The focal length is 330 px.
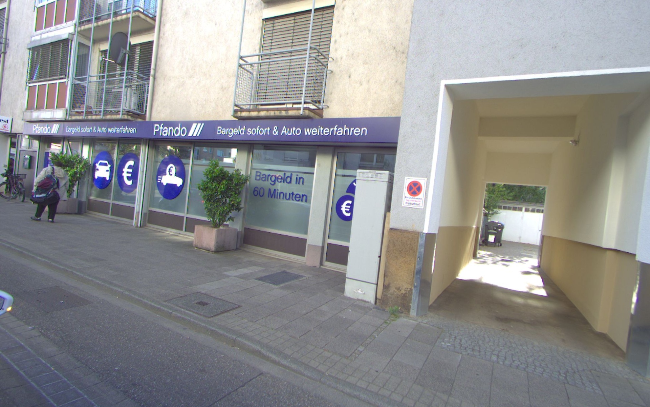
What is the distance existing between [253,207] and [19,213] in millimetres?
7762

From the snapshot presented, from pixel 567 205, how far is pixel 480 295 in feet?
13.3

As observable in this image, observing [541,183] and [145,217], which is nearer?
[145,217]

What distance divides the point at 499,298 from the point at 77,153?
40.9 feet

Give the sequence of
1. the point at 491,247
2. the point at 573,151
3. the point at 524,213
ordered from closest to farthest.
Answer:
the point at 573,151, the point at 491,247, the point at 524,213

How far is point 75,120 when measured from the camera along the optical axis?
414 inches

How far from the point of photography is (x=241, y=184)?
751 cm

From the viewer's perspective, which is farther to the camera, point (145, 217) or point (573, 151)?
point (145, 217)

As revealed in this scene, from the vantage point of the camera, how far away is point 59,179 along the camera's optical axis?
28.7ft

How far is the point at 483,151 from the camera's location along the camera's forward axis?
1131 cm

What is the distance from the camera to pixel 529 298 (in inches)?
264

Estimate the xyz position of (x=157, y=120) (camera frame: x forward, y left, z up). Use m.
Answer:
(9.52, 4.83, 2.52)

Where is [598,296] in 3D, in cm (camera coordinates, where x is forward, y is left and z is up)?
(515, -420, -124)

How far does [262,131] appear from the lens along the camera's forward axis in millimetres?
7098

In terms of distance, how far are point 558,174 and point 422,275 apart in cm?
879

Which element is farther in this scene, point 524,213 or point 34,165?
point 524,213

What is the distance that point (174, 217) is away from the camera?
9.15 metres

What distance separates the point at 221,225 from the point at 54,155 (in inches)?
283

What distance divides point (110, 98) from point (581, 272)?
12.4m

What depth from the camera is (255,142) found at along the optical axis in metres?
7.44

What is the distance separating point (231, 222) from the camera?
797 cm

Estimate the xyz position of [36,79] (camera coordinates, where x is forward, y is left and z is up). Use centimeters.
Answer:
(1172, 1016, 450)

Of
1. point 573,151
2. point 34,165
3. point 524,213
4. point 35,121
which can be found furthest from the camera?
point 524,213
